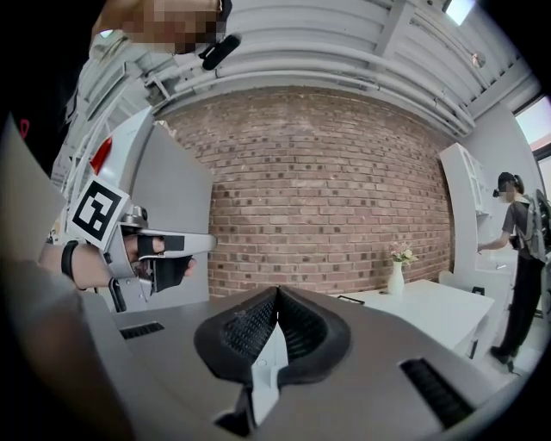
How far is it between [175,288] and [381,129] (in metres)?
1.89

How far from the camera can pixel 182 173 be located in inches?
20.08

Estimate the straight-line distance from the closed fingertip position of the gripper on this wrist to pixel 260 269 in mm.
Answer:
748

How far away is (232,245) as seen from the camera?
2.706 feet

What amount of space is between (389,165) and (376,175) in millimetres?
194

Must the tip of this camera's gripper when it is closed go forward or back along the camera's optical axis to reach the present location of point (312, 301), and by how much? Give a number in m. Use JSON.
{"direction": "back", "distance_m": 0.029}

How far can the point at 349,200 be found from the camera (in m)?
0.82

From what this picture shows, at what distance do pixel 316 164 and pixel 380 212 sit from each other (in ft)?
1.91

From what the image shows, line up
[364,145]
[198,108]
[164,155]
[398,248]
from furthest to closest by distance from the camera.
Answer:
[198,108], [364,145], [398,248], [164,155]

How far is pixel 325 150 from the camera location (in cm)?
86.8

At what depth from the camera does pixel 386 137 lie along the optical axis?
34.15 inches

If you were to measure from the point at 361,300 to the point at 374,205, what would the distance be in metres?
0.64

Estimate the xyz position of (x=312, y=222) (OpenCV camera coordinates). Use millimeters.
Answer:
(211, 14, 817)

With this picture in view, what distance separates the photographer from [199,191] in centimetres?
66.1

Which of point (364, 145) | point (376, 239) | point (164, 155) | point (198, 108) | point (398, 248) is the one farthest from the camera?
point (198, 108)

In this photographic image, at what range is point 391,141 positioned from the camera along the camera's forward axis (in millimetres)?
862

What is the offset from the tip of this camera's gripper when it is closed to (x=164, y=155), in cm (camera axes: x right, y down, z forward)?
(-44.3, -30.8, 27.5)

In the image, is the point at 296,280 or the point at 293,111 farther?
the point at 293,111

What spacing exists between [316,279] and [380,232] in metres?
0.57

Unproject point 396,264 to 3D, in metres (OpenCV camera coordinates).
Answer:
(0.731, 0.276, 0.627)

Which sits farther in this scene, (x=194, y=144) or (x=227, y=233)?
(x=194, y=144)

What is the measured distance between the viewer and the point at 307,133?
889 mm

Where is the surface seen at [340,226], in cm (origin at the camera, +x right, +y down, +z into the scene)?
(40.2, 3.7, 80.8)

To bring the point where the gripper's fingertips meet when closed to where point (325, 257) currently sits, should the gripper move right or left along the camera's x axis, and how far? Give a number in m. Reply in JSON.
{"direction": "right", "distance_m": 0.300}

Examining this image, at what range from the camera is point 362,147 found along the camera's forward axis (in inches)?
33.96

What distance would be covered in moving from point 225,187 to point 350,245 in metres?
0.94

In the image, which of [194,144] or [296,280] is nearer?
[296,280]
